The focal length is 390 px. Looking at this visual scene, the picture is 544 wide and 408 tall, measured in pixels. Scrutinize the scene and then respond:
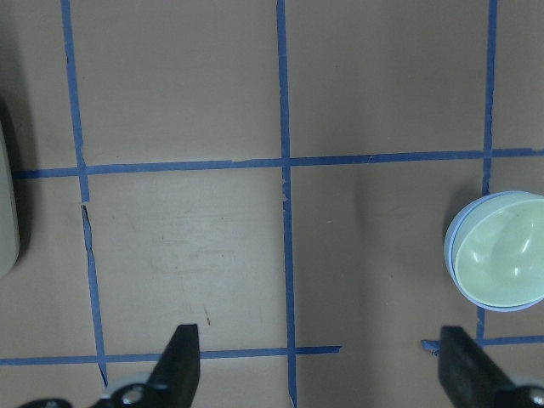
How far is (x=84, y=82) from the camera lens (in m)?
0.454

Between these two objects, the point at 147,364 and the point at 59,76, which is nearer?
the point at 59,76

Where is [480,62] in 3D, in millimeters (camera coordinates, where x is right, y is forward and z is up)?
(238, 454, 165)

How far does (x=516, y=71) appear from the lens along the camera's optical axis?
45.6cm

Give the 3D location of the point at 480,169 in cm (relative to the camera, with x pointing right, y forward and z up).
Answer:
(24.8, 47.4, 4.4)

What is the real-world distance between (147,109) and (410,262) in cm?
36.7

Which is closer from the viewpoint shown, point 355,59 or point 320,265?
point 355,59

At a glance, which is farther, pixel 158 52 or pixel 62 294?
pixel 62 294

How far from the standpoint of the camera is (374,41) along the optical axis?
450mm

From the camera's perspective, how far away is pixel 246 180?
1.548 ft

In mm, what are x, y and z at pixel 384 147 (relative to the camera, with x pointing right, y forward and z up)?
(131, 468, 69)

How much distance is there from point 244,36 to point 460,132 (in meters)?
0.276

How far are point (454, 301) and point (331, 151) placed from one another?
0.247m

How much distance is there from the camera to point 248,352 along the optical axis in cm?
50.5

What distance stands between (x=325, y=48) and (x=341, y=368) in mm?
395

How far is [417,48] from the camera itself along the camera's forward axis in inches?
17.76

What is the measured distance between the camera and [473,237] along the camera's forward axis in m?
0.454

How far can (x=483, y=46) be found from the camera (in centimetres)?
45.1

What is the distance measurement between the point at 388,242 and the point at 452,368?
361 millimetres

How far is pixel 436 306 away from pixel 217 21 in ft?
1.424

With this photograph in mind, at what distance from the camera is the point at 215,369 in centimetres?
50.8
